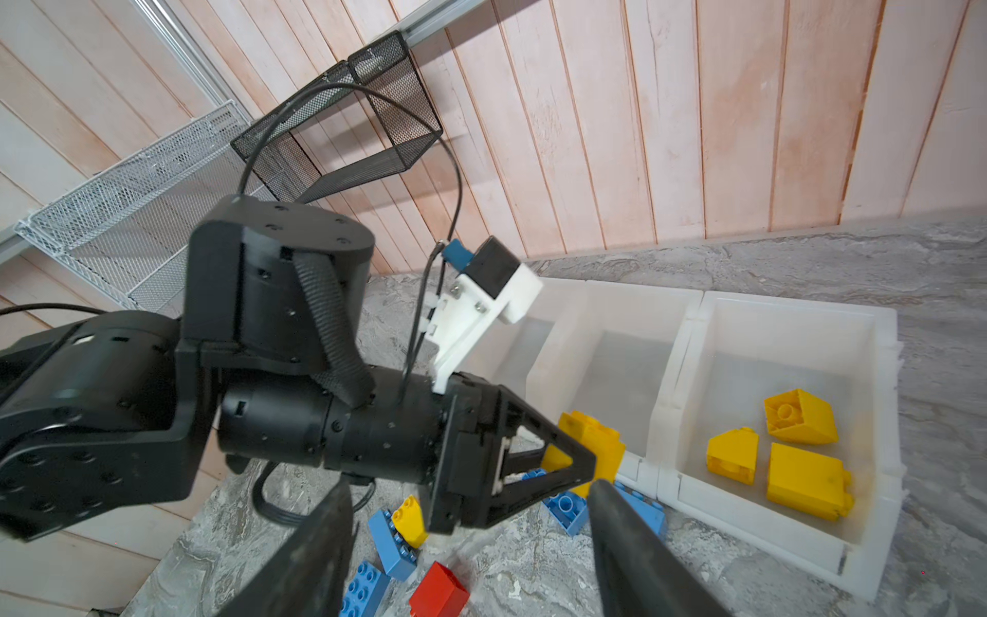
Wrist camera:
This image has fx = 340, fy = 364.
As seen in the picture, which way should the gripper move horizontally to make room between itself and the small yellow lego at pixel (731, 451)?
left
If you use the blue lego at pixel (399, 558) as a reference, is the small yellow lego at pixel (731, 451) on the left or the right in the photo?
right
In the image, to move the blue lego at pixel (399, 558) to the small yellow lego at pixel (731, 451), is the direction down or up?
up
